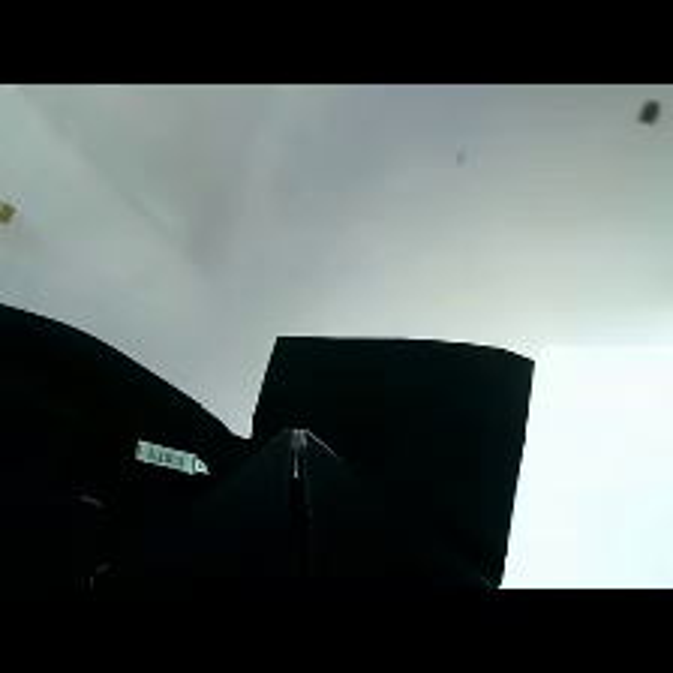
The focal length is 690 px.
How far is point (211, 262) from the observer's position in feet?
1.969

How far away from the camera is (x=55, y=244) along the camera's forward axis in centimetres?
67.8

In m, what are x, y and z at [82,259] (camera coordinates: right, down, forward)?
(-0.200, -0.109, 0.659)

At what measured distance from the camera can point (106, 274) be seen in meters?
0.643

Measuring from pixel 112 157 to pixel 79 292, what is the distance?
0.147 metres

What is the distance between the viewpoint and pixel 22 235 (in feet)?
2.307

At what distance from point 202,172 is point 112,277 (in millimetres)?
128

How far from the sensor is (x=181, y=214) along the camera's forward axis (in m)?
0.626

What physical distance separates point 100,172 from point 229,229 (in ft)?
0.592

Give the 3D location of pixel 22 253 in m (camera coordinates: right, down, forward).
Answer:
(-0.272, -0.121, 0.696)

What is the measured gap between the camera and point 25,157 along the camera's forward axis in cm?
74.7

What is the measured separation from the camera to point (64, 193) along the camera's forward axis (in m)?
0.700

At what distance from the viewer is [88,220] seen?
67.1 cm

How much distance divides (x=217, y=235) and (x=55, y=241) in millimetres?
185

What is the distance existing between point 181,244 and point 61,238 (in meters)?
0.144

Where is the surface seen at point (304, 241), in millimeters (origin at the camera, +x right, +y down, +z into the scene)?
(11, -112, 583)

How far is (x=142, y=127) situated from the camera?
0.692 meters

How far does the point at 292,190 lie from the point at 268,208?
0.026 m
